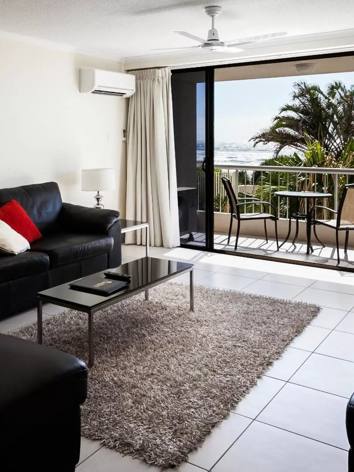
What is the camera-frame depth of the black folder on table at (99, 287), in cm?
348.6
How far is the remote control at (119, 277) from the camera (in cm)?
369.5
